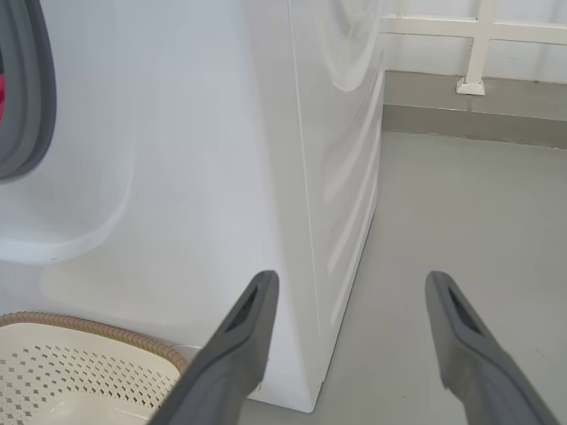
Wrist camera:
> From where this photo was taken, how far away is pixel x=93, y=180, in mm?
307 mm.
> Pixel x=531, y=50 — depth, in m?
1.028 m or so.
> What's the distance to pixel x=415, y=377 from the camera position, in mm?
470 mm.
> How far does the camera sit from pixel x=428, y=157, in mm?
Somewhere near 915 mm.
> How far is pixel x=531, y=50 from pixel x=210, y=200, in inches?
My estimate is 47.0 in.
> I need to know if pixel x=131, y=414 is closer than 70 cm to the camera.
yep
